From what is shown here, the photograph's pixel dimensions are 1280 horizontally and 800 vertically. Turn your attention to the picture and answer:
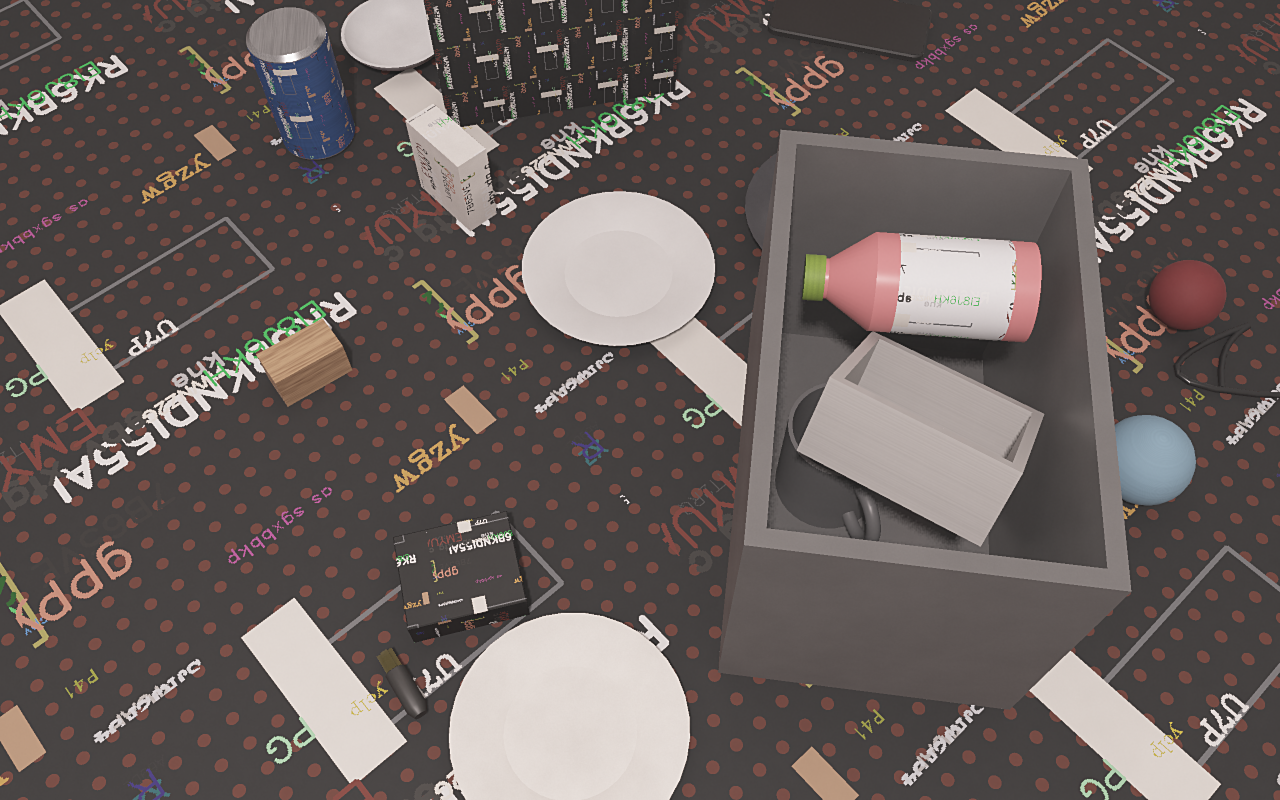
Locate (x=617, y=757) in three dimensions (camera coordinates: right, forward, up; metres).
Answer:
(-0.015, 0.746, -0.237)

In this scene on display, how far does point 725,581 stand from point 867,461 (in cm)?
19.5

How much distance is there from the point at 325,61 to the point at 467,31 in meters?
0.122

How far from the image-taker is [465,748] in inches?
29.11

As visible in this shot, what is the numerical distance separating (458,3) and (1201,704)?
77.3cm

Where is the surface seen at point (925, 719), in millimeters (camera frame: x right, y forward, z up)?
(194, 763, -217)

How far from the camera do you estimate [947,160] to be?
73.2 cm

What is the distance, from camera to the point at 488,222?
38.78 inches

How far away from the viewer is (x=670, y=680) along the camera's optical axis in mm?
762

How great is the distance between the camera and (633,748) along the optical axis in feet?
2.456

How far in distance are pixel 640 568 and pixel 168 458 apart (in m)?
0.374

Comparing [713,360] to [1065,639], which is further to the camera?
[713,360]

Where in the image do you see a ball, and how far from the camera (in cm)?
(1153, 459), 79.6 cm

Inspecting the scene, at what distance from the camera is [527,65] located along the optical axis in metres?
0.998

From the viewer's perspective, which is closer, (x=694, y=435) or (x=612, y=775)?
(x=612, y=775)

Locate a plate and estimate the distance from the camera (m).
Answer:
(570, 715), 0.760 m

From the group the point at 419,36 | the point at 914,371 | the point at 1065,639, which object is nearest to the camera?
the point at 1065,639

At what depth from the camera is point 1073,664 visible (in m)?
0.783

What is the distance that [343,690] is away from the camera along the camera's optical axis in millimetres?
772
